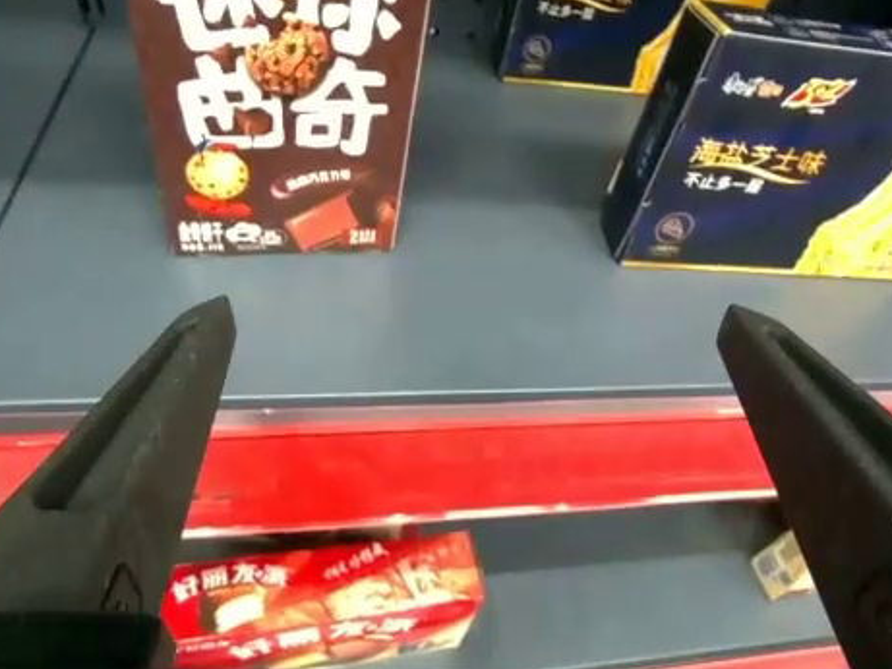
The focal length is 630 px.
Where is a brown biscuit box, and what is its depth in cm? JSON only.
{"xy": [277, 68], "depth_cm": 20.5}
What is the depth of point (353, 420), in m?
0.215
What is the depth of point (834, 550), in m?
0.087
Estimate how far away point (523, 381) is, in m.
0.235
